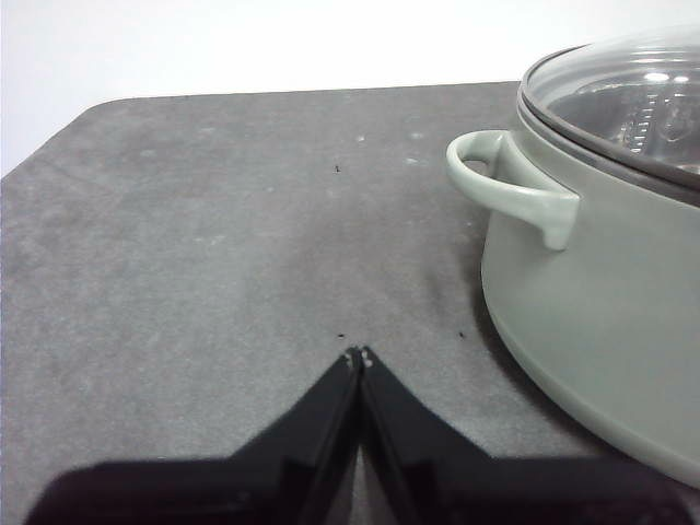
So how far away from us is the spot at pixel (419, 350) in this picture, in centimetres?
approximately 29.2 cm
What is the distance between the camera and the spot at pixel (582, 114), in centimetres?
approximately 28.7 cm
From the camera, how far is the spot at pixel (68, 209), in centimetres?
approximately 44.6 cm
